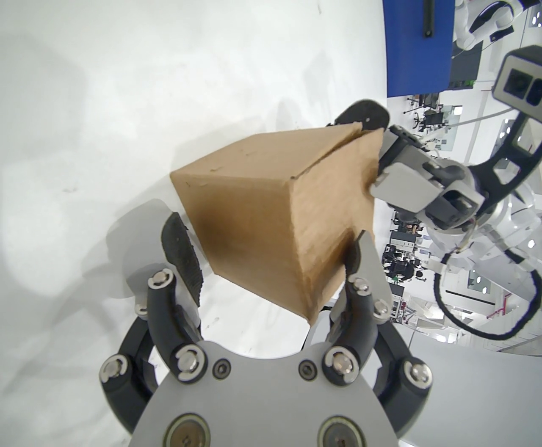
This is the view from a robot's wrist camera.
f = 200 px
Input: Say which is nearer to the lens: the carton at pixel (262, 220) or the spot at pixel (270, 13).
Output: Should be the carton at pixel (262, 220).
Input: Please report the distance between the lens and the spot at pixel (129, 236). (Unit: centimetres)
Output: Estimated at 10.0cm.
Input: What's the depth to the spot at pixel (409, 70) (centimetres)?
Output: I'd say 44.0cm.
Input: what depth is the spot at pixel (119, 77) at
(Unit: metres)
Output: Approximately 0.083m.
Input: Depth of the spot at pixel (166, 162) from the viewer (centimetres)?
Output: The depth is 10.7cm.
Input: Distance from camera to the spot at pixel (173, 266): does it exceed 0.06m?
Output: yes
